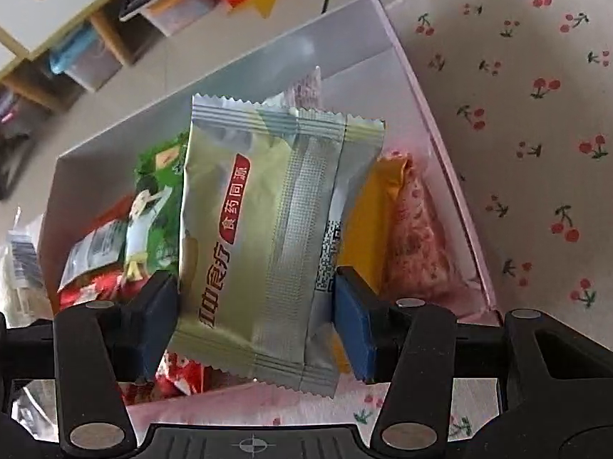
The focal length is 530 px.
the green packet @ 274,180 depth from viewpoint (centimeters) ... 14
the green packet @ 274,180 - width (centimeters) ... 4
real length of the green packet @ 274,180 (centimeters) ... 7
